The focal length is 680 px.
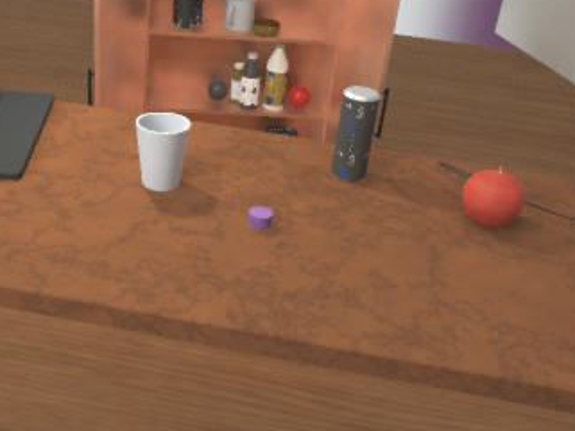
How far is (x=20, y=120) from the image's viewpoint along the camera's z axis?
102.6 centimetres

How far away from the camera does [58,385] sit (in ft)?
5.705

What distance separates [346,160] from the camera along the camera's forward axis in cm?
98.5

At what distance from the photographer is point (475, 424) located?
71.58 inches

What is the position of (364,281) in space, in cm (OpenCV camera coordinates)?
(8.7, 7.5, 79.0)

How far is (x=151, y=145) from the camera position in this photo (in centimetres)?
87.1

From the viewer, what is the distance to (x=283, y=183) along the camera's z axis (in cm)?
97.7

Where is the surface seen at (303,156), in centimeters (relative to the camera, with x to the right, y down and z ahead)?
(2.5, -9.4, 106.4)

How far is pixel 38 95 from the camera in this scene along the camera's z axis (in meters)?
1.121

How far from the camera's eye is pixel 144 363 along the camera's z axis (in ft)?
6.050

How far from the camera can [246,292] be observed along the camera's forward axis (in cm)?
74.5
